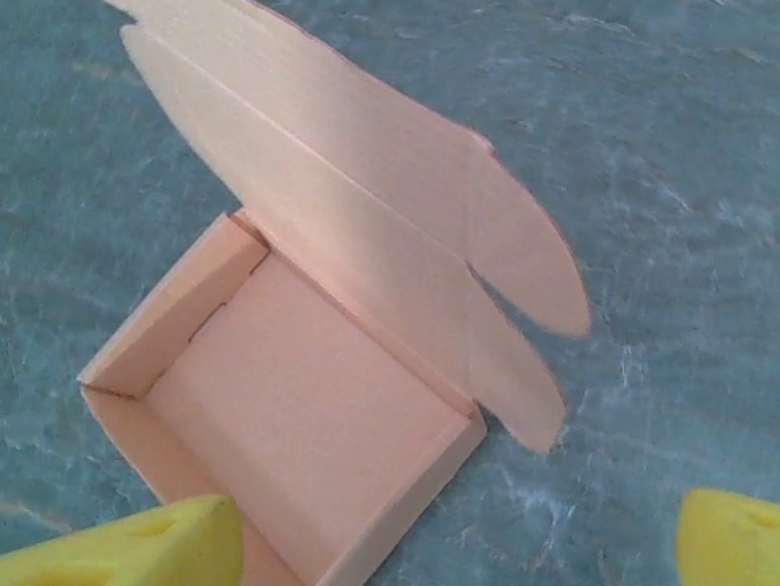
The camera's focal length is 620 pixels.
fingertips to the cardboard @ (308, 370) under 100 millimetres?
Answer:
No
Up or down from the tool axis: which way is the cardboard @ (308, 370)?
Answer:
Down
